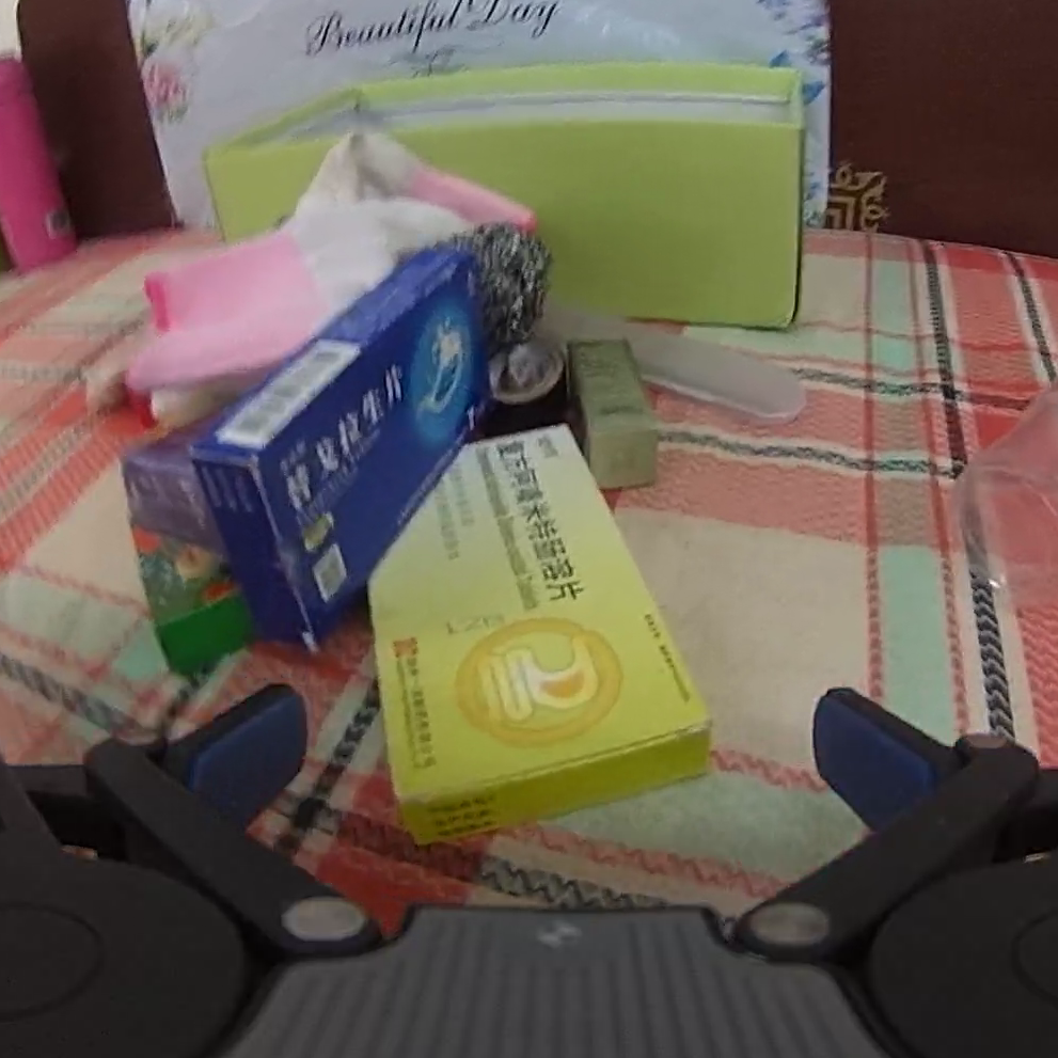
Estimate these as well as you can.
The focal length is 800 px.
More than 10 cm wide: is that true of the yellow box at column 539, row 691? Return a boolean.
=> false
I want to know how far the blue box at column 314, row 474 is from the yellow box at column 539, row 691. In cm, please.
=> 6.7 cm
